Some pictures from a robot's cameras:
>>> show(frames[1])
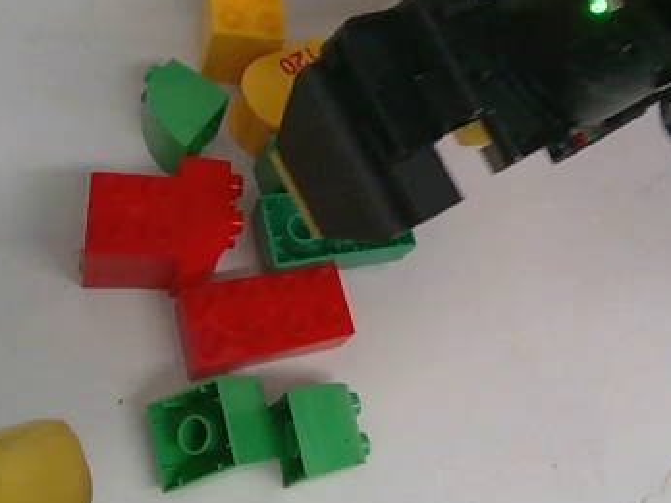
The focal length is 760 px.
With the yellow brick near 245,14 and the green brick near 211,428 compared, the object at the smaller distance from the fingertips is the green brick.
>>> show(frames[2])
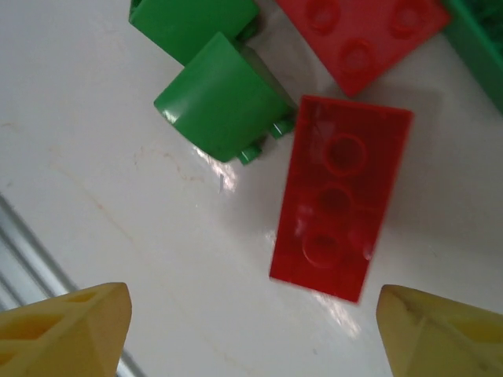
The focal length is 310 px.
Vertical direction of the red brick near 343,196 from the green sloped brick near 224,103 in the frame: down
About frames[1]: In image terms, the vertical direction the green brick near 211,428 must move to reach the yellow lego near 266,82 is up.
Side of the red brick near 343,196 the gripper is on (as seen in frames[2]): left
